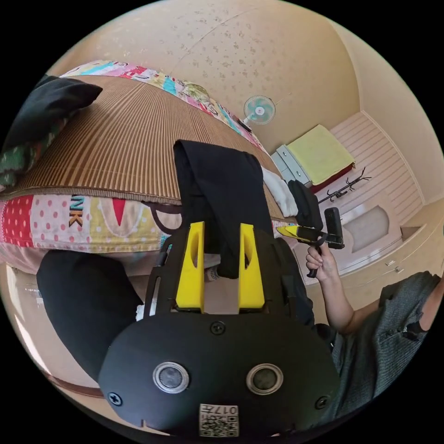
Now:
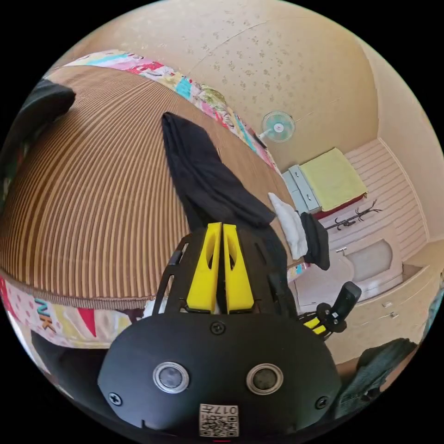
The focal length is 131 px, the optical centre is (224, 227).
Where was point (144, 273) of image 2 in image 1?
[163, 185]
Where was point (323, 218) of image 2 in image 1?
[316, 193]
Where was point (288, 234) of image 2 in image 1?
[276, 195]
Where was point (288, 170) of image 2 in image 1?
[276, 151]
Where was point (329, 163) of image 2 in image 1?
[314, 140]
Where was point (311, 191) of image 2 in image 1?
[300, 168]
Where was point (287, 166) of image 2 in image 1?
[274, 148]
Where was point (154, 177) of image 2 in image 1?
[164, 142]
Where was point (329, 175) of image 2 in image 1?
[316, 151]
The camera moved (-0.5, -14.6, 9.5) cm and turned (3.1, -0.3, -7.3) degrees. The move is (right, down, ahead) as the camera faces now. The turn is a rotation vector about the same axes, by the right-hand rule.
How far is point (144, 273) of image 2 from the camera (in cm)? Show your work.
In image 1: (163, 185)
Lens distortion: too large to triangulate
Depth: about 14.6 cm
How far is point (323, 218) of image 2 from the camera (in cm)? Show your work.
In image 1: (316, 193)
Lens distortion: too large to triangulate
Depth: about 190.3 cm
